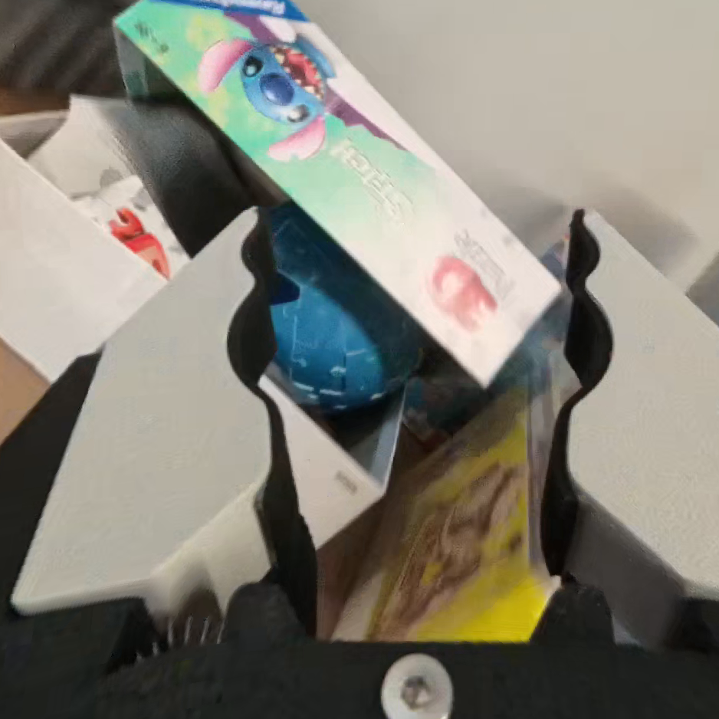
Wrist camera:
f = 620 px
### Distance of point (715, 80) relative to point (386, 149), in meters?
0.497 m.

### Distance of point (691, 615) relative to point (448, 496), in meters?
0.259 m.

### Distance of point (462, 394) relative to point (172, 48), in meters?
0.298 m.

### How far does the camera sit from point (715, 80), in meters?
0.566 m.

